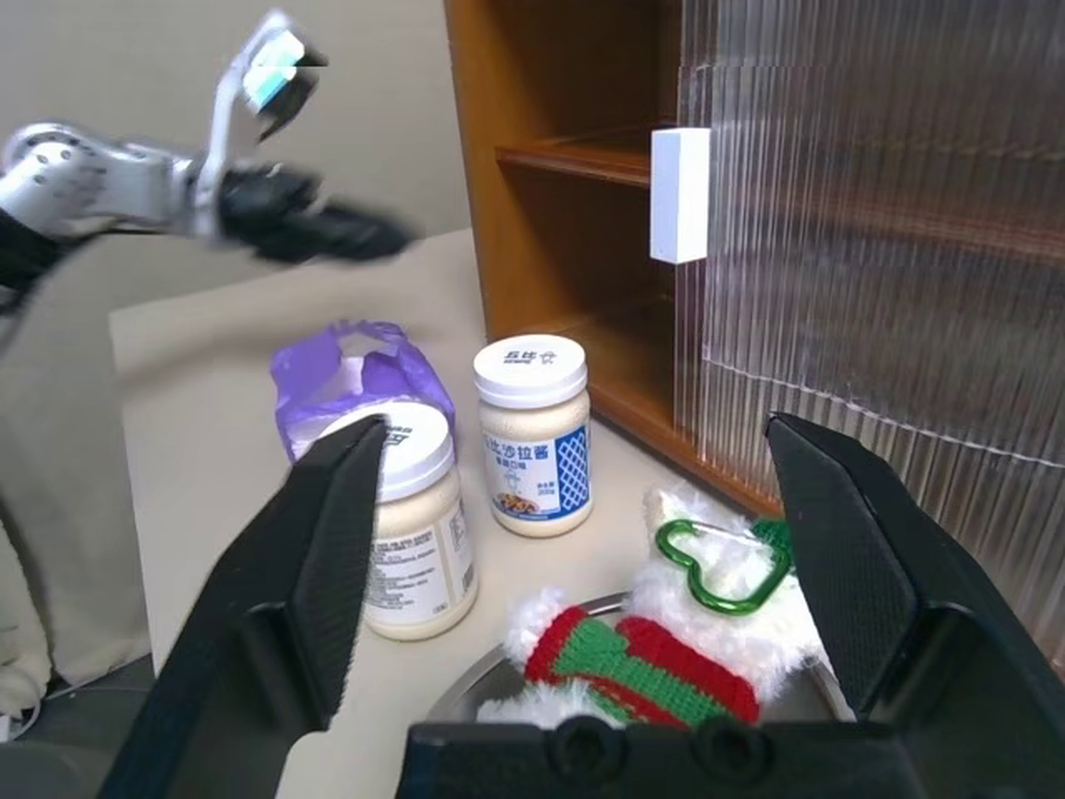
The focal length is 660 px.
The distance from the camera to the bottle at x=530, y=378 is 29.5 cm.
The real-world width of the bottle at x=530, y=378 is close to 5.1 cm.
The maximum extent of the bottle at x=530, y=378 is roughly 10.0 cm.
